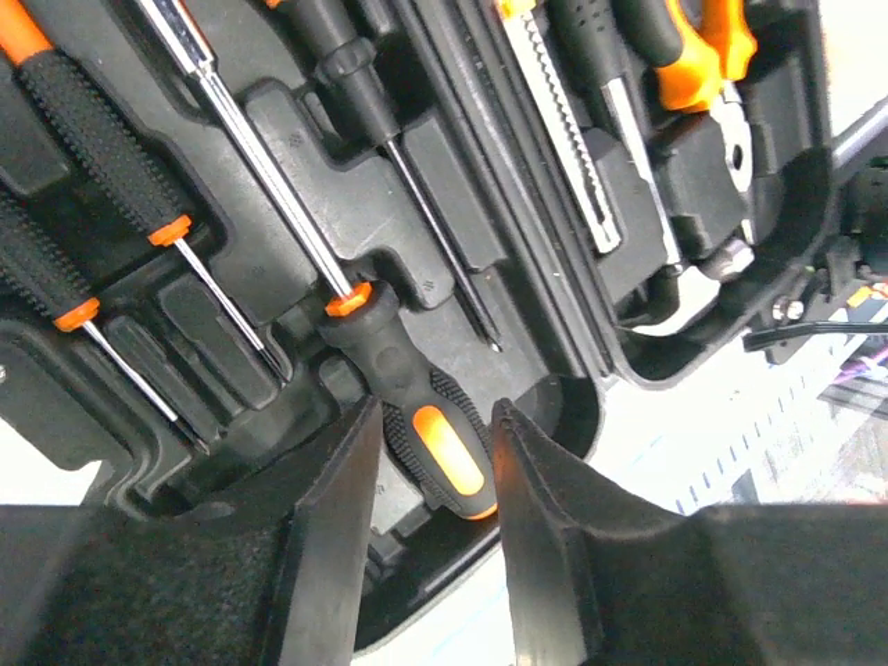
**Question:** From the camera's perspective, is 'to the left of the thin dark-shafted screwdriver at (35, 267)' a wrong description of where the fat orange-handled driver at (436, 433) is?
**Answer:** Yes

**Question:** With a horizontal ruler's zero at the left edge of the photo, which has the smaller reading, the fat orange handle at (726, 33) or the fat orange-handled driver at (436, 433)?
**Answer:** The fat orange-handled driver

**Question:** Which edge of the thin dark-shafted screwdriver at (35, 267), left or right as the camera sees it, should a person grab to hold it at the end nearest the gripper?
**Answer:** Right

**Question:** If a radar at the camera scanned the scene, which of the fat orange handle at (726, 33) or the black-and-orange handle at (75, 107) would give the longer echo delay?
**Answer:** The fat orange handle

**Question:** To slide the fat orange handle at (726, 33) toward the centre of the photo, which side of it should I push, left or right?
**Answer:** Right

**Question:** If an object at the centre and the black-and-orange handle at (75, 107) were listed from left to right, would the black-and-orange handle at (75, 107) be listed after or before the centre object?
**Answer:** Before

